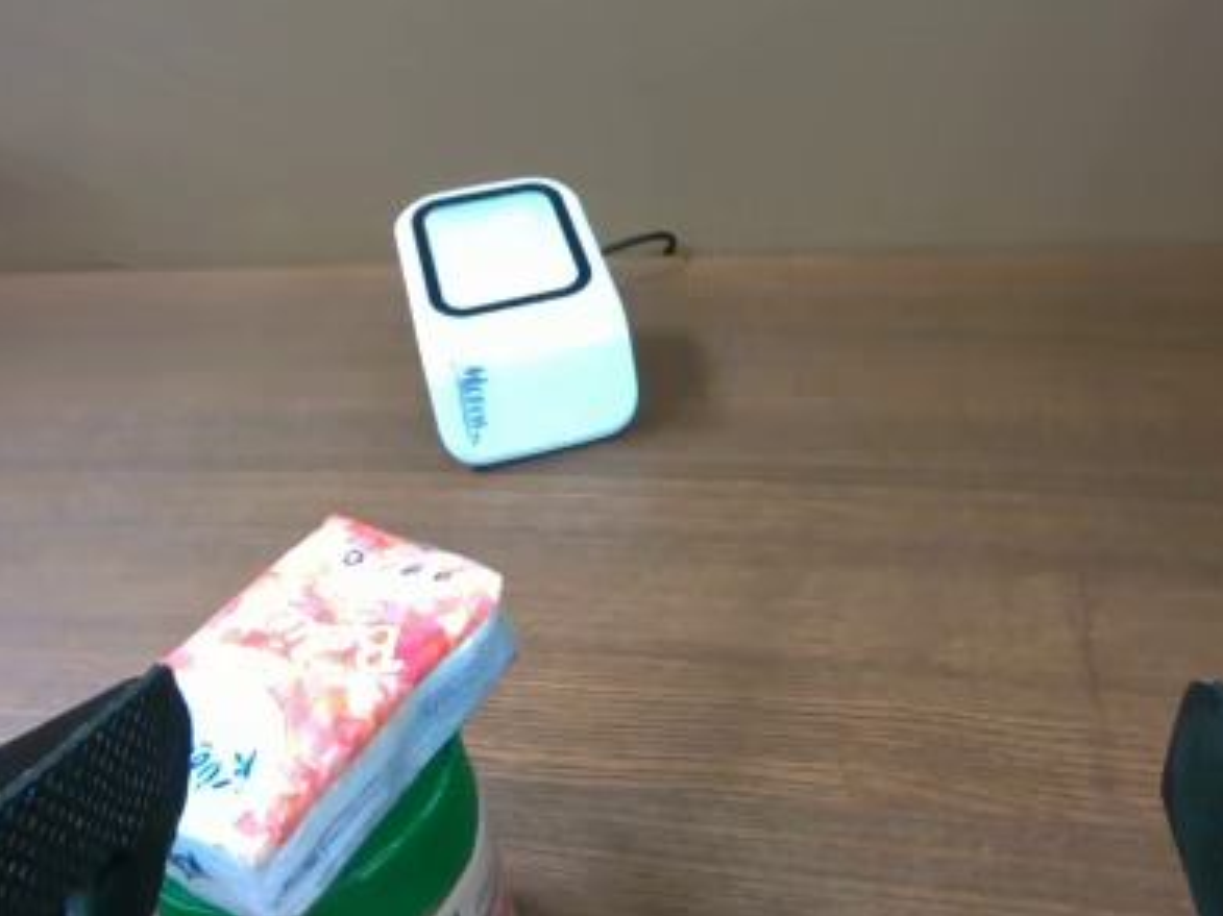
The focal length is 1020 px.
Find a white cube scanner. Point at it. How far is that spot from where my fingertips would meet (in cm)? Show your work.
Where the fingertips would meet: pixel (676, 728), depth ≈ 9.5 cm
White cube scanner: pixel (517, 314), depth ≈ 43.2 cm
Ahead = object depth - fingertip depth = 43.2 - 9.5 = 33.7 cm
Right of the fingertips ≈ -6.8 cm
Down from the fingertips ≈ -5.3 cm
Total distance = √(ahead² + right² + down²) = √(33.7² + (-6.8)² + (-5.3)²) = 34.8 cm
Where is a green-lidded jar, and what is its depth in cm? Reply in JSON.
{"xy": [420, 876], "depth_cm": 19.2}
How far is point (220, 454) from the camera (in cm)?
47.3
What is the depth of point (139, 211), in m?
0.674
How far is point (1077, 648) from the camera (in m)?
0.324
